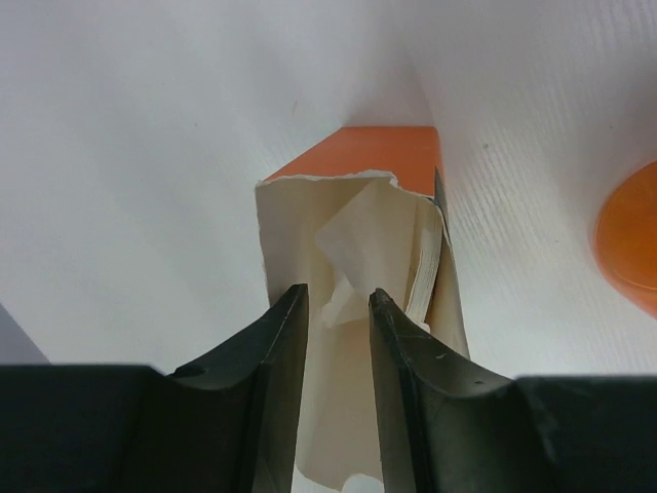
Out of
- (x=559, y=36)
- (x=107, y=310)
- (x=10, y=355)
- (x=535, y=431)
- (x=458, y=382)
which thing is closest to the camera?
(x=535, y=431)

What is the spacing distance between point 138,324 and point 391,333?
1.041 feet

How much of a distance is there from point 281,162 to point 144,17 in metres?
0.12

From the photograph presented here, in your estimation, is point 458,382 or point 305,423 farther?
point 305,423

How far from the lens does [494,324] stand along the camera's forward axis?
266 mm

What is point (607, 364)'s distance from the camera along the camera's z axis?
0.26 metres

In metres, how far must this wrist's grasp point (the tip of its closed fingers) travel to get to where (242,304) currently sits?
0.18

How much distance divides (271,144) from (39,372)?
23.0 centimetres

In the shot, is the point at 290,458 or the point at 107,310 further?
the point at 107,310

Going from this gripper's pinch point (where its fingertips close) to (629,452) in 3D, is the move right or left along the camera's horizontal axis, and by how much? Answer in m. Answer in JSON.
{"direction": "right", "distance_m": 0.021}

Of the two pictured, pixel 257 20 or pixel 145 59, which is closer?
pixel 257 20

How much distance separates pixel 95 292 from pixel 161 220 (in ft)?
0.36

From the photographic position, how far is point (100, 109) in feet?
0.89

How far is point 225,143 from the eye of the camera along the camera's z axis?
10.18 inches

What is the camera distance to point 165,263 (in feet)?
1.03

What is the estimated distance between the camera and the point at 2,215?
1.100 feet

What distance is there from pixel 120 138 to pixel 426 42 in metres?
0.21

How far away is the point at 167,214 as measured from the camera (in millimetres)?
293

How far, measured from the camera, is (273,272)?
0.14 meters

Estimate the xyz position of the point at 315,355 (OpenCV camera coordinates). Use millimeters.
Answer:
(-8, 46, 170)

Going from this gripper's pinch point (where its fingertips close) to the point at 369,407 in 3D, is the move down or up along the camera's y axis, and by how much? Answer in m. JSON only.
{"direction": "down", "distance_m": 0.051}

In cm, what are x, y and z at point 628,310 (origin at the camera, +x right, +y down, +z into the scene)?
(17.8, 3.8, 23.9)

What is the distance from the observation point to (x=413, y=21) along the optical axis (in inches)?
8.06

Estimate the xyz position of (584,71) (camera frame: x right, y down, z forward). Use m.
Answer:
(0.124, -0.087, 0.196)

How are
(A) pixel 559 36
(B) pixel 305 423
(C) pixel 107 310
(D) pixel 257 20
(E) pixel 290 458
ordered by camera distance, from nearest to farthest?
(E) pixel 290 458 → (B) pixel 305 423 → (A) pixel 559 36 → (D) pixel 257 20 → (C) pixel 107 310

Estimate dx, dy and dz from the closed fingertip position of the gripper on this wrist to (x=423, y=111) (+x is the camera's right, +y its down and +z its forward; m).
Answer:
(0.049, -0.094, 0.073)

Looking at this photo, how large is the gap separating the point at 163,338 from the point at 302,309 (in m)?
0.27
